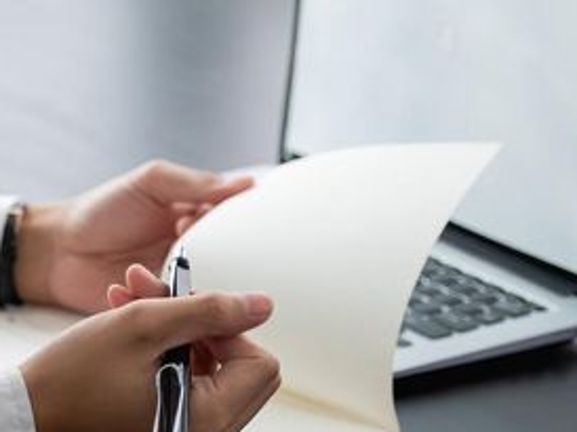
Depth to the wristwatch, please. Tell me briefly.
Depth: 1.99 m.
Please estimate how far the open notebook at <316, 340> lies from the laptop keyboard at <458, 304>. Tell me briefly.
~0.20 m
